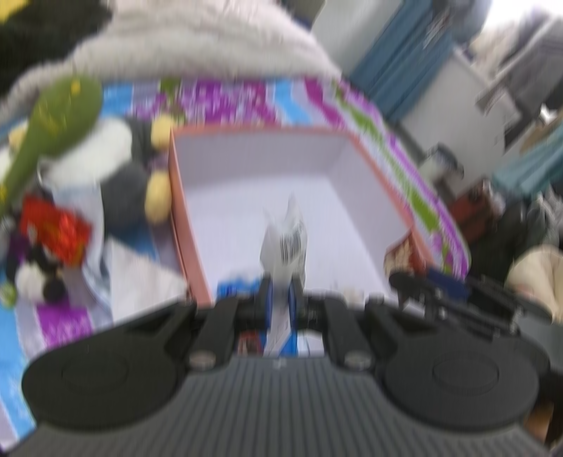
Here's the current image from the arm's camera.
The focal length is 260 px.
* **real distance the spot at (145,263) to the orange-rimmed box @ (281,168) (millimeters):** 274
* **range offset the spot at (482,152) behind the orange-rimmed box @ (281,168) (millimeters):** 1120
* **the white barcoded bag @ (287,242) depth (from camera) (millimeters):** 138
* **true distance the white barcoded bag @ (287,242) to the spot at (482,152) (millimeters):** 2202
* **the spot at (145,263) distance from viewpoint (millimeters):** 271
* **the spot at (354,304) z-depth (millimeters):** 354
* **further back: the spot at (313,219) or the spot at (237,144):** spot at (313,219)
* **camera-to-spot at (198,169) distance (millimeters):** 366
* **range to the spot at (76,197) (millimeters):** 214
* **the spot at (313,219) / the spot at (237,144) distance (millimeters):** 181
